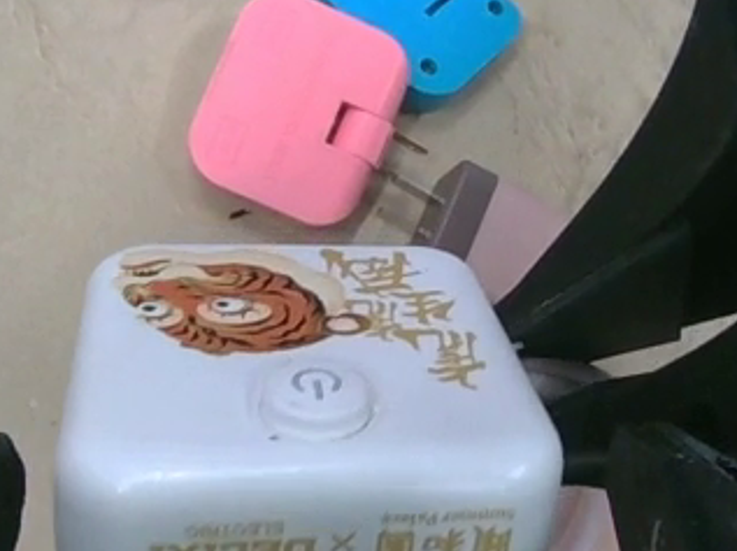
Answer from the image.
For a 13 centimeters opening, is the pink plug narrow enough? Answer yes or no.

yes

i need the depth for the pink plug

30.8 centimeters

